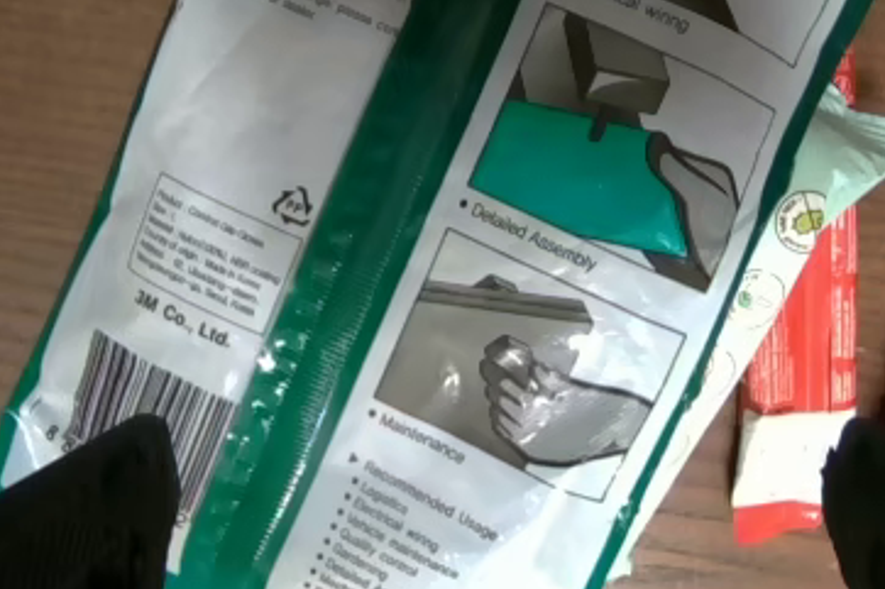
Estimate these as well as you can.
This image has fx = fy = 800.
**Question:** Hey, is the bag near (416,245) within 8 cm of your fingertips right now? Reply YES or NO.
**Answer:** YES.

**Question:** Is the barcode near (128,387) left or right of the gripper, and by how much?
**Answer:** 7.5 cm left.

**Question:** How far is it, along the gripper's heading, from the fingertips to the barcode near (128,387)?
**Answer:** 5.7 cm.

